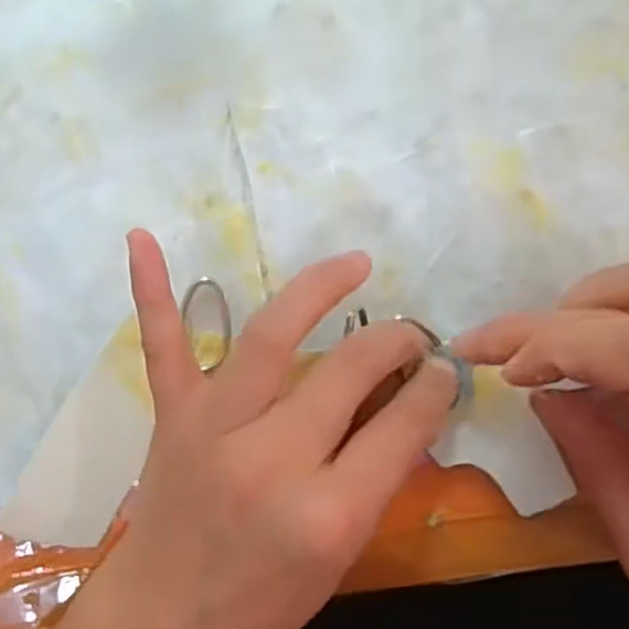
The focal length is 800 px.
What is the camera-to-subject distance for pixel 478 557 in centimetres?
29.7

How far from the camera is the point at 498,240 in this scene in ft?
0.949

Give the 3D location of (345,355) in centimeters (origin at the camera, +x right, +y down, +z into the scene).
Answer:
(0.8, 1.2, 24.0)

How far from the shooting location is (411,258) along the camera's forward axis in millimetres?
288

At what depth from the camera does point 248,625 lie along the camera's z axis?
0.239 m

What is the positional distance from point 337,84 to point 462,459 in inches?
5.42

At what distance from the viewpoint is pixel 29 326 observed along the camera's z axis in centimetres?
28.2

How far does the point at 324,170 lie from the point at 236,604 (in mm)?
148

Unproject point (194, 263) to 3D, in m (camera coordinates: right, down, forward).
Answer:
(-0.044, -0.018, 0.283)

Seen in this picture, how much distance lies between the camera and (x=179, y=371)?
239 millimetres

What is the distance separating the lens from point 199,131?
28.4cm

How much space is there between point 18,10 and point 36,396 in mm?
141

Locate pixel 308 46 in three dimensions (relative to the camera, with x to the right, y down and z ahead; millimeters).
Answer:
(-4, -94, 283)

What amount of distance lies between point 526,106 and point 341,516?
0.514 ft

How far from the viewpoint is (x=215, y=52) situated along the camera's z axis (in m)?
0.281

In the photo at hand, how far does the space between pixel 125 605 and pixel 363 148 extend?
0.175 meters

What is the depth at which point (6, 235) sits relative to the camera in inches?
11.02

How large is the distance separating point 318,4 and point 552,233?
11.3 centimetres
